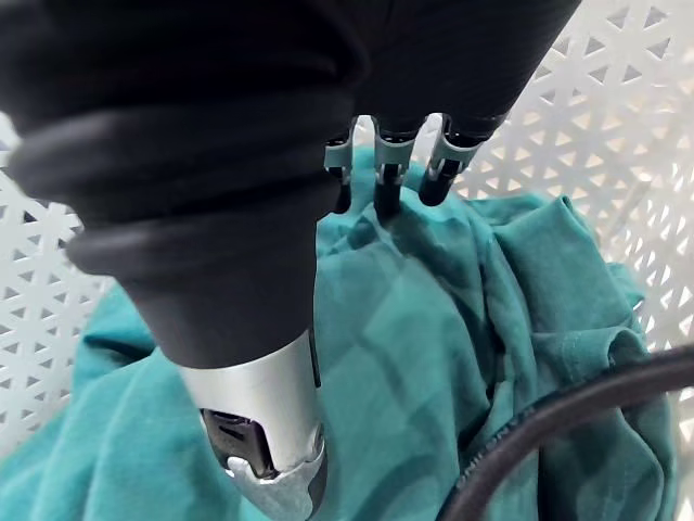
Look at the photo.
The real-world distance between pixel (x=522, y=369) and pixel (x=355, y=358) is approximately 0.065 meters.
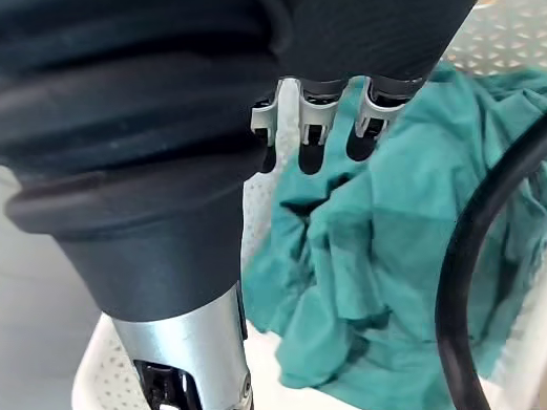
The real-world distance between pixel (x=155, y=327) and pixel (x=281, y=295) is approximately 0.226 meters.
